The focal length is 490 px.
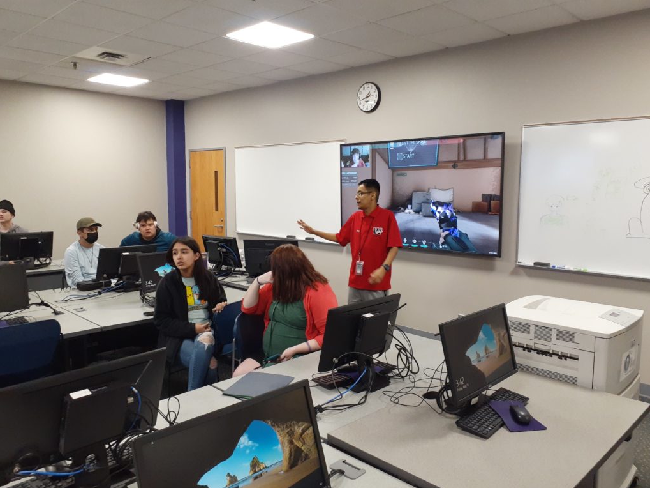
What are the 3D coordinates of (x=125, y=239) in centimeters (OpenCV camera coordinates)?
(-200, -4, 490)

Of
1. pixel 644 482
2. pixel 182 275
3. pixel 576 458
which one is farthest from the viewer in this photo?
pixel 182 275

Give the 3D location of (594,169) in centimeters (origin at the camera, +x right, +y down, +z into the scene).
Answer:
(206, -57, 372)

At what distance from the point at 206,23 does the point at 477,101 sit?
2.40 meters

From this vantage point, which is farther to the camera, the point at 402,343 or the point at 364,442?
the point at 402,343

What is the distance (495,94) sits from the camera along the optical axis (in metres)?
4.24

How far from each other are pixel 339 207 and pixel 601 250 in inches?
107

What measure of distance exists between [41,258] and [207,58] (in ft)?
9.11

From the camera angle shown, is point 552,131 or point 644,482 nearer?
point 644,482

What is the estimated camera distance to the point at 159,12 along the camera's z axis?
143 inches

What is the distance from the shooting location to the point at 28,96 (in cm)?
637

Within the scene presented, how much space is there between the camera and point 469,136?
4.35 metres

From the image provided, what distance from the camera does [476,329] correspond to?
1979mm

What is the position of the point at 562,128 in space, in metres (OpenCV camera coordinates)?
(1.88, -0.91, 3.86)

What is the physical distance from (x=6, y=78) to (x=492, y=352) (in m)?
6.62

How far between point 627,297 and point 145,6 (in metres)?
4.12

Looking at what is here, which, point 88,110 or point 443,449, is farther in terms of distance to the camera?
point 88,110

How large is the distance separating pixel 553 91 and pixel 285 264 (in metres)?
2.70

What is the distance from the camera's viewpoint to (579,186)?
380cm

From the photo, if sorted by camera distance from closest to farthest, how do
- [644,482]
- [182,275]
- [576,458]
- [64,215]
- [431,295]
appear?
[576,458] < [644,482] < [182,275] < [431,295] < [64,215]

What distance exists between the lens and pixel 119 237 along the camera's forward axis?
738 centimetres

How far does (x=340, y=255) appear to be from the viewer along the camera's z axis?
569cm

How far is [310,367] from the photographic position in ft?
8.07
